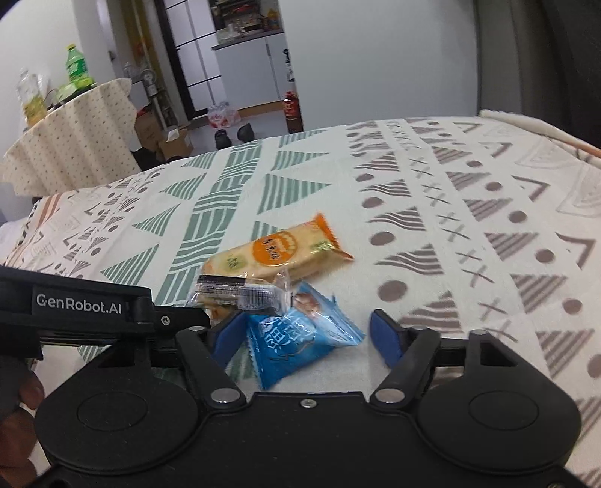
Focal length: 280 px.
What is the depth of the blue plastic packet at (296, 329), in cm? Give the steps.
Actual span ~ 4.8 cm
Edges: (250, 352), (339, 308)
Span in pixels = sqrt((339 - 250)**2 + (352 - 308)**2) = 99 px
Depth = focal length * actual span / span in pixels = 280 * 4.8 / 99 = 13.6 cm
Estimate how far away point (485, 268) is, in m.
0.16
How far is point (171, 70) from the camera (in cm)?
241.1
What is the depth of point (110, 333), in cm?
7.7
